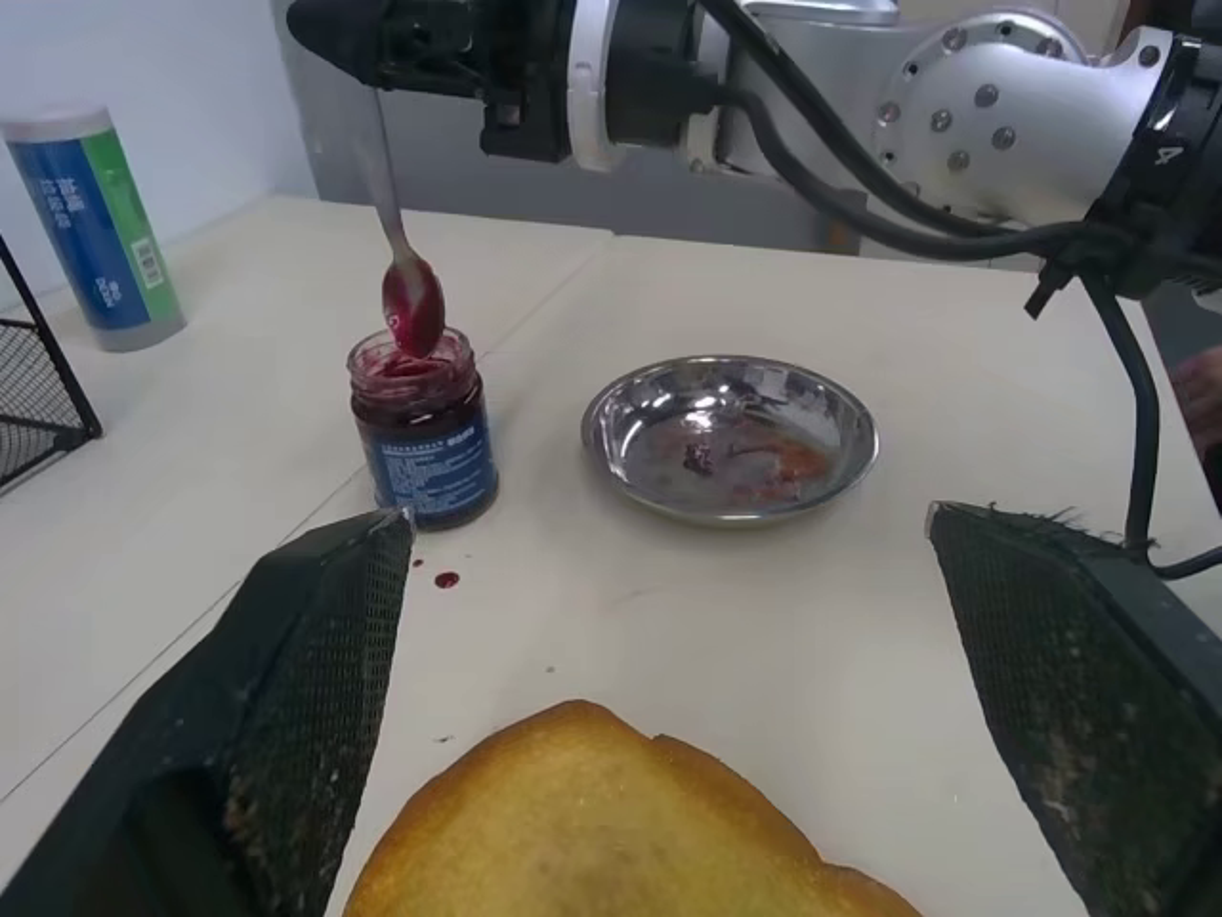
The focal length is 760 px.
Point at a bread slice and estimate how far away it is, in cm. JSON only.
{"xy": [569, 816], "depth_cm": 21.4}
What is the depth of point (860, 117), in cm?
21.3
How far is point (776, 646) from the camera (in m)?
0.28
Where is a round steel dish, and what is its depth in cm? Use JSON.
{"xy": [715, 440], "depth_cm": 38.7}
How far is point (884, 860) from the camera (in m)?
0.22
